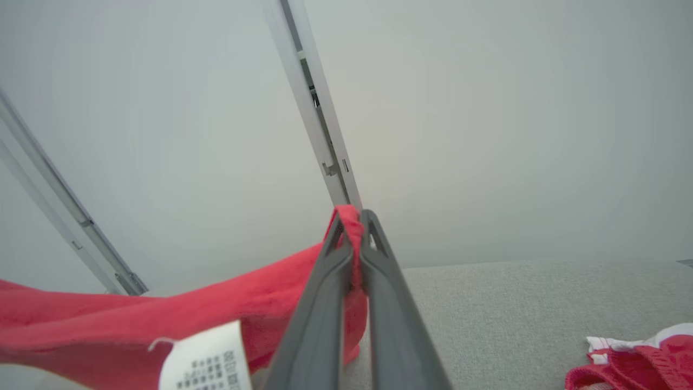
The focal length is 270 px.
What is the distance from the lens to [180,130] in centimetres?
74.8

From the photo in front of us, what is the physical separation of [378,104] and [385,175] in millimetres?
173

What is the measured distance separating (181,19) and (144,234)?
732 millimetres

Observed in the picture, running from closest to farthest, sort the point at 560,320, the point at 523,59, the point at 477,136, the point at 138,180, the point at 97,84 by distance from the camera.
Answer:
the point at 560,320, the point at 523,59, the point at 477,136, the point at 97,84, the point at 138,180

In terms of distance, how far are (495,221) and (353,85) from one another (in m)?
0.471

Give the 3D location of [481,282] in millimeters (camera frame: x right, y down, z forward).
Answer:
(198, 129, 387)

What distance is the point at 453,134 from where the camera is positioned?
1.924ft

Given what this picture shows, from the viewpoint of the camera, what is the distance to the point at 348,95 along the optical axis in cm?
60.2

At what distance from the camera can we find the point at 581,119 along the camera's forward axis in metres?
0.514

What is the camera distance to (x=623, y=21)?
0.429 m

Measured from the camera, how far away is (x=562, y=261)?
0.391 meters

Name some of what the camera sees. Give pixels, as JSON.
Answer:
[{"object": "tag", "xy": [208, 359]}]

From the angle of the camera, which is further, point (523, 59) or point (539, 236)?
point (539, 236)

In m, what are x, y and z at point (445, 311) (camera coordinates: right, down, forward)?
(0.134, 0.156, 0.354)

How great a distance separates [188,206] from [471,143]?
86.2 centimetres

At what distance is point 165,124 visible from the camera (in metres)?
0.751

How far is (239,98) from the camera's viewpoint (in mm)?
662

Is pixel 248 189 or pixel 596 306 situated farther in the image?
pixel 248 189
